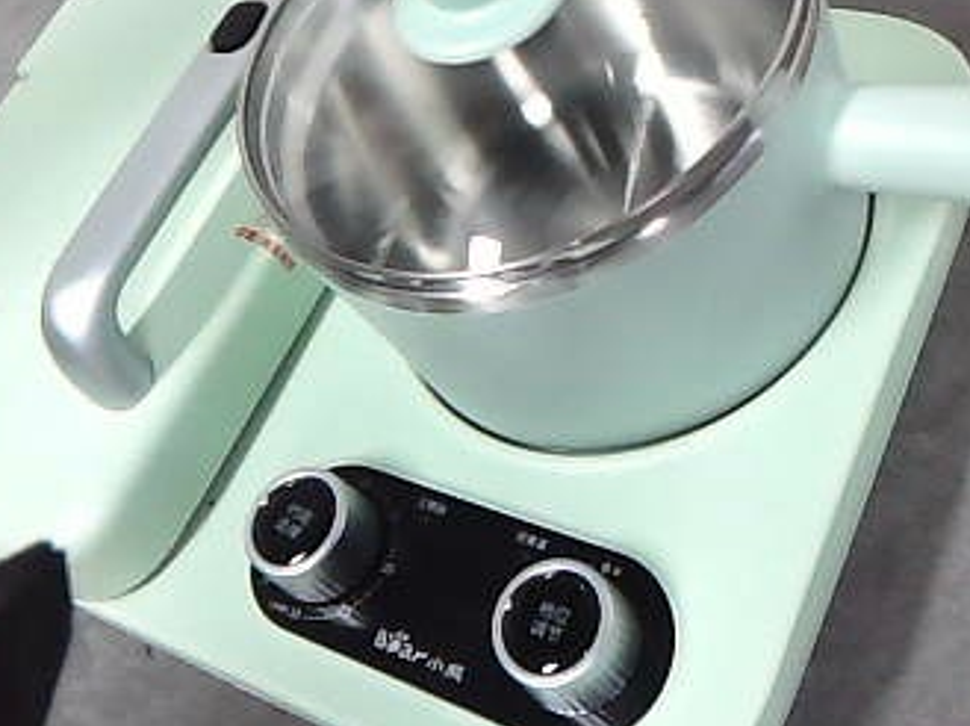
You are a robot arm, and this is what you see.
Operator: After releasing the lid seen at [523, 60], which way in the camera image should the wrist move to get to the chrome handle seen at [86, 337], right or left?
Robot: Left.
Operator: If the photo were rotated 90 degrees counterclockwise, would the chrome handle seen at [86, 337] appear below or above the lid seen at [523, 60]?
Robot: Below.
